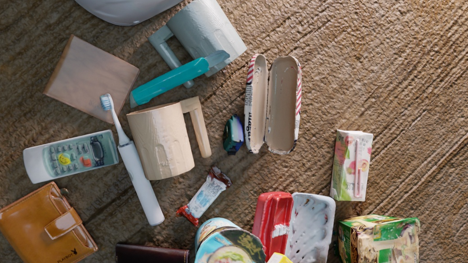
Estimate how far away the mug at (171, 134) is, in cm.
64.4
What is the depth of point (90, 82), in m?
0.624
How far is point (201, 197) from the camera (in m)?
0.670
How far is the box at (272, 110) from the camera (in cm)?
66.6
